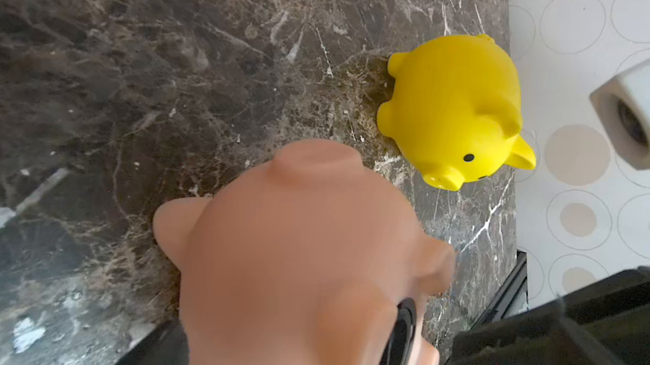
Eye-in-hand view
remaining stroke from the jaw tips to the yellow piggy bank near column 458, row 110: 0.17 metres
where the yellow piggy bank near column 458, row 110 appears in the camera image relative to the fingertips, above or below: above
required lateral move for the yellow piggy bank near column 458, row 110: right
